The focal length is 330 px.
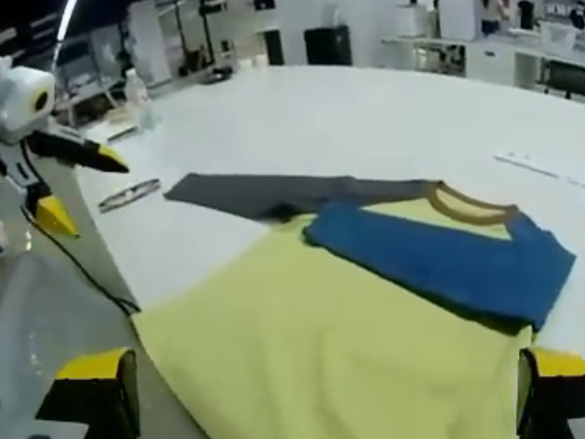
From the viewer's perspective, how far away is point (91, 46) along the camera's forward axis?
4.389 meters

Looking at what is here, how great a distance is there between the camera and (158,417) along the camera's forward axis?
241 millimetres

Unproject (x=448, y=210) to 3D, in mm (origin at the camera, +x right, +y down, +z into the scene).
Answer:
(206, -12, 407)

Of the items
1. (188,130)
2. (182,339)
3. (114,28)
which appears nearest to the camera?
(182,339)

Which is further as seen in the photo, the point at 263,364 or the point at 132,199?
the point at 132,199

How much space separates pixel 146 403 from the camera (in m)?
0.254

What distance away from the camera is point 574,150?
480mm

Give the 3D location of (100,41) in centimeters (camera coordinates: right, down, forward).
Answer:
(-344.0, -303.1, 445.8)

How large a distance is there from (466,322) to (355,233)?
0.583 feet

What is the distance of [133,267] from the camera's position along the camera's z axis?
0.430 metres

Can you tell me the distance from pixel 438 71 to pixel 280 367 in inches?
135.51

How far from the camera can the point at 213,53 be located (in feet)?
18.020

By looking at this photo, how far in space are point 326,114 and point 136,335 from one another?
26.54 inches

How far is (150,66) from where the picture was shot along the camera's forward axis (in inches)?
202.46

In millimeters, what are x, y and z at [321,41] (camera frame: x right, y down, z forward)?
(220, -1540, 2561)

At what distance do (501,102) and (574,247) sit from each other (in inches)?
24.14

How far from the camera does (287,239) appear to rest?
421mm

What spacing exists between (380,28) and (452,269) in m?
3.042

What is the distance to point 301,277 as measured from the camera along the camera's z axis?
14.24 inches

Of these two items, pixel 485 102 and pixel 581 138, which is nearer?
pixel 581 138

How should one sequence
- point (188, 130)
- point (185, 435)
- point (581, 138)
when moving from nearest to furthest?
point (185, 435) → point (581, 138) → point (188, 130)

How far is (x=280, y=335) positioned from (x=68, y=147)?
0.317 m

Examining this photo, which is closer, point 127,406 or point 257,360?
point 127,406
